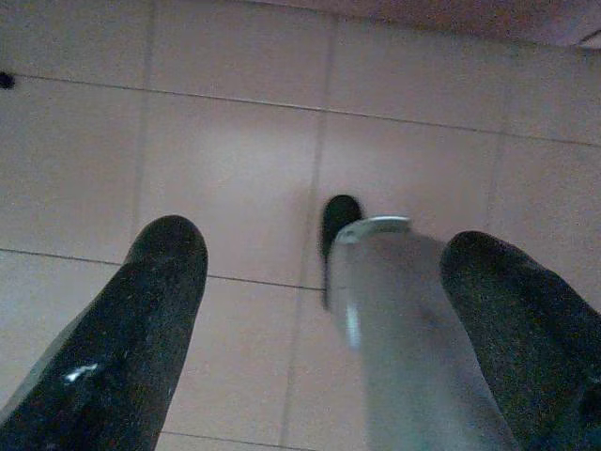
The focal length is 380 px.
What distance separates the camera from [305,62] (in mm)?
592

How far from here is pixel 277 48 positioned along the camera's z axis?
591 millimetres

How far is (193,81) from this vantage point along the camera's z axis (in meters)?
0.599

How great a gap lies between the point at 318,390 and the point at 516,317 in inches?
24.86

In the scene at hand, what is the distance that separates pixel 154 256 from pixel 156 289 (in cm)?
1.1

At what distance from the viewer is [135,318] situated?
6.1cm

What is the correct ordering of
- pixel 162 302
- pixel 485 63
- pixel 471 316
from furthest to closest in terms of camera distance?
1. pixel 485 63
2. pixel 471 316
3. pixel 162 302

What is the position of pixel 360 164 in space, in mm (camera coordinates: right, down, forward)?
(87, -98, 607)

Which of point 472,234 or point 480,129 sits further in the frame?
point 480,129

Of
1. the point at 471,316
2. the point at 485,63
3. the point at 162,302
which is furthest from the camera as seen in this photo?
the point at 485,63

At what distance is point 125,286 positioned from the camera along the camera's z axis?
0.067m

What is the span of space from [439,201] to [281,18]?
0.382m

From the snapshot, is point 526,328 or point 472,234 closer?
point 526,328

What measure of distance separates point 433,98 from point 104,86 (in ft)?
1.723

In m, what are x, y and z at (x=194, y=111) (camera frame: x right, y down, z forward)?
(-0.179, -0.184, 0.604)

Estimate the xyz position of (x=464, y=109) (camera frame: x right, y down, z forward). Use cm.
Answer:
(24.9, -18.4, 59.4)

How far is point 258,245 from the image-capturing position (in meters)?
0.623

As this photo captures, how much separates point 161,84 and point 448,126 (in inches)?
18.22

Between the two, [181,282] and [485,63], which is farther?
[485,63]

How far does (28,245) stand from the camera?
62.8cm

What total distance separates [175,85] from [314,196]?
28.5 cm

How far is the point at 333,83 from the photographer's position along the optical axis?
23.43 inches

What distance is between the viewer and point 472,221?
2.007 feet
